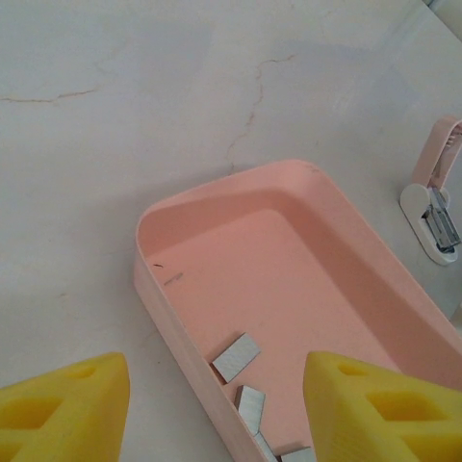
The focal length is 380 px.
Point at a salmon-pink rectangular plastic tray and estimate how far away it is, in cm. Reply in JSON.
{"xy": [287, 279], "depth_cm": 23.0}
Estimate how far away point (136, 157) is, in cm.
24.0
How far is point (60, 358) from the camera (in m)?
0.165
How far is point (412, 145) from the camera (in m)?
0.377
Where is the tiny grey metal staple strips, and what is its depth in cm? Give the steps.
Position in the image: (235, 357)
Edges: (227, 348), (245, 367)
Size in pixels = √((245 − 227)² + (367 − 348)²) = 26 px
Real size ≈ 1.3 cm
Depth = focal length × real size / size in pixels = 380 × 1.3 / 26 = 19.0 cm
